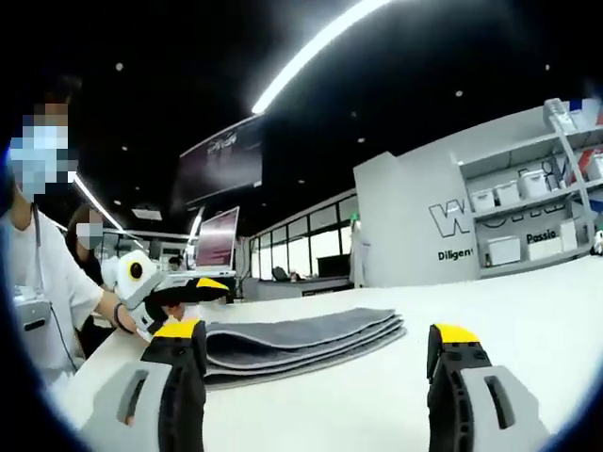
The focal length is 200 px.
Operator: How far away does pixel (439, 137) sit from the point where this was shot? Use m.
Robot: 2.271
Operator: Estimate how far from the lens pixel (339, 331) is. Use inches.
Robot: 11.8
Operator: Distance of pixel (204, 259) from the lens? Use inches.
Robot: 30.8
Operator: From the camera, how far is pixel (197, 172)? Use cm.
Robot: 79.4
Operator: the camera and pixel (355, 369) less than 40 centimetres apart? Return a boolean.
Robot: true
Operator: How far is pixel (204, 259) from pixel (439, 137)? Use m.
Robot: 3.207
